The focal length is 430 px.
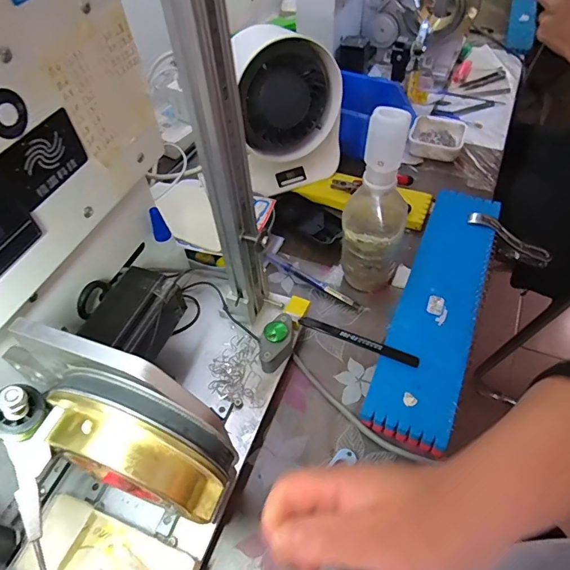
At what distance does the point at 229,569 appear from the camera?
0.355 metres

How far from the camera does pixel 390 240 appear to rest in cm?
44.5

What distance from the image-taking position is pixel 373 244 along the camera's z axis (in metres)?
0.450

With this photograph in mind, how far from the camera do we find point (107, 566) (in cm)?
33.9

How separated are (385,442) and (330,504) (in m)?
0.188

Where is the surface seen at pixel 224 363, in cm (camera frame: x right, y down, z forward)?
(-6.3, 8.1, 44.8)

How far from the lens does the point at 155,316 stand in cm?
37.4

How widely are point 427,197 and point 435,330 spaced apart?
225 mm

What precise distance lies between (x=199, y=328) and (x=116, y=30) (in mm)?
300

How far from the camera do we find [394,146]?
38.3 cm

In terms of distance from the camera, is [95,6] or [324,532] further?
[95,6]

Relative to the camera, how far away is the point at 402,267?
1.766 feet

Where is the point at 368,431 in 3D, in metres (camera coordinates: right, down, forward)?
(0.080, 0.140, 0.411)

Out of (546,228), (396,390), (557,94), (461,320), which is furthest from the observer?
(557,94)

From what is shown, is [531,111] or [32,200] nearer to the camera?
[32,200]

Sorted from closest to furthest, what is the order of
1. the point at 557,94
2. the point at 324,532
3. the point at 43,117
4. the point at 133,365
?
the point at 324,532 → the point at 133,365 → the point at 43,117 → the point at 557,94

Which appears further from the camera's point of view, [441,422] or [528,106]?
[528,106]

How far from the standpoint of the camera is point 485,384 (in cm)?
113.3

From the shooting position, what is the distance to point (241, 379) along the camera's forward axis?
1.426 ft

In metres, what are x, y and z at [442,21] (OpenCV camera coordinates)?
(0.257, -0.429, 0.700)

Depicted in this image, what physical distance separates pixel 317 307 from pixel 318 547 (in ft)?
1.052

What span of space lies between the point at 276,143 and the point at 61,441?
0.461 meters

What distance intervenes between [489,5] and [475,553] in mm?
1222
